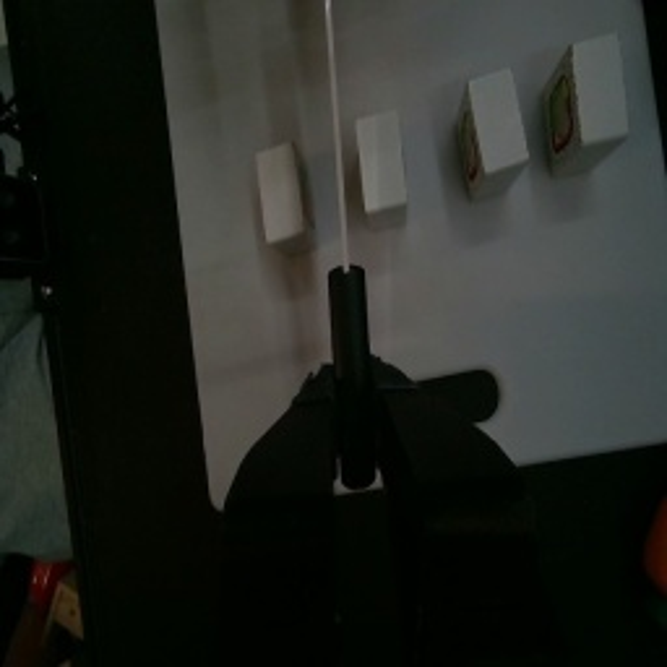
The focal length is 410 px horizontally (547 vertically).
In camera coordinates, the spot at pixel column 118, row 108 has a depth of 28.9 centimeters.
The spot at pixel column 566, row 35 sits 23.7 centimeters from the camera.
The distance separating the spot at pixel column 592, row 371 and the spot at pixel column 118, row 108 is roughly 33.6 centimeters.
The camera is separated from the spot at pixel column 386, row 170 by 20.8 centimeters.
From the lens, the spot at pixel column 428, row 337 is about 24.4 centimeters away.
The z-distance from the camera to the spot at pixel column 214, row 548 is 27.2 centimeters.
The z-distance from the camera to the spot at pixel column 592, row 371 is 23.1 centimeters.
